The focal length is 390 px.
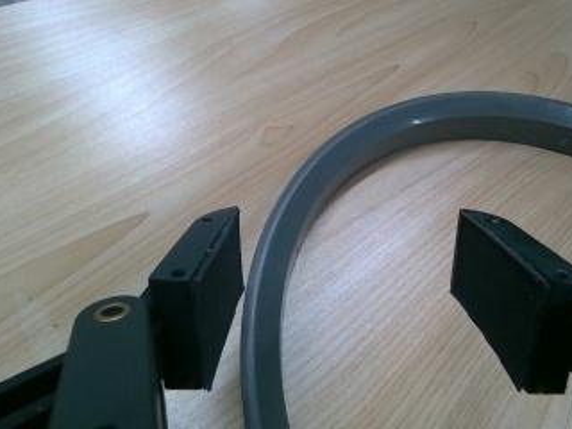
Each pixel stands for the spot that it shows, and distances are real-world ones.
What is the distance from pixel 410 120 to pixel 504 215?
0.064m

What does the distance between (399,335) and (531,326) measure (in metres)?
0.078

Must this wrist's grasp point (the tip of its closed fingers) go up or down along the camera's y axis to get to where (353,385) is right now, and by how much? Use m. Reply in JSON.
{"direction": "down", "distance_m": 0.051}

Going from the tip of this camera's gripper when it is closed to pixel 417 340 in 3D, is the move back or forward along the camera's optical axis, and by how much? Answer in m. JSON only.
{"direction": "forward", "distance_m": 0.028}

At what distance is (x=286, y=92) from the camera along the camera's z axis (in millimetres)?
219

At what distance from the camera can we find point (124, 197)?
0.172 m

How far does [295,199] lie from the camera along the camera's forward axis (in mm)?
156

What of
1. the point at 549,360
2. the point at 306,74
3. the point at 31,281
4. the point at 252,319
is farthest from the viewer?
the point at 306,74

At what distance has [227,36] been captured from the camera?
248 mm

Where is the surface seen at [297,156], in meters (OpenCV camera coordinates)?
(0.006, -0.028, 0.191)

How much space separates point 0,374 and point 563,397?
0.184m

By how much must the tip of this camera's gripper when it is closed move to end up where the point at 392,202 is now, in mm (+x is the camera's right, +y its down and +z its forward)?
(31, -13, 64)

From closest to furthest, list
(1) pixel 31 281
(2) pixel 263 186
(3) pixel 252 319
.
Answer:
(3) pixel 252 319 < (1) pixel 31 281 < (2) pixel 263 186

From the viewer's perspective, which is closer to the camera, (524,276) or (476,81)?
(524,276)

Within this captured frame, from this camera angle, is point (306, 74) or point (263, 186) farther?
point (306, 74)

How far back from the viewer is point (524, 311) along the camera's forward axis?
6.9 cm

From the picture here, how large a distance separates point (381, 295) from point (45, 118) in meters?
0.180

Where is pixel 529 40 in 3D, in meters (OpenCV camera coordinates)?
(0.179, -0.128, 0.271)

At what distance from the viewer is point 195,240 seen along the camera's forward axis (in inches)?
3.40

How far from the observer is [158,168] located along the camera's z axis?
0.182m

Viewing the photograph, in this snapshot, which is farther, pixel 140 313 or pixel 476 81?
pixel 476 81

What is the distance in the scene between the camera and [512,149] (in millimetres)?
202

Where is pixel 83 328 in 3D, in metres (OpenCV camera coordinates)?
(-0.033, 0.019, 0.066)

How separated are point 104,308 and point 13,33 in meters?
0.242

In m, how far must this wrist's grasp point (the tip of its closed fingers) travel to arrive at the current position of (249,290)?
0.035

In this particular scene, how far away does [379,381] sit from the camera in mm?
132

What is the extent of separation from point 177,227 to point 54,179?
6.1 cm
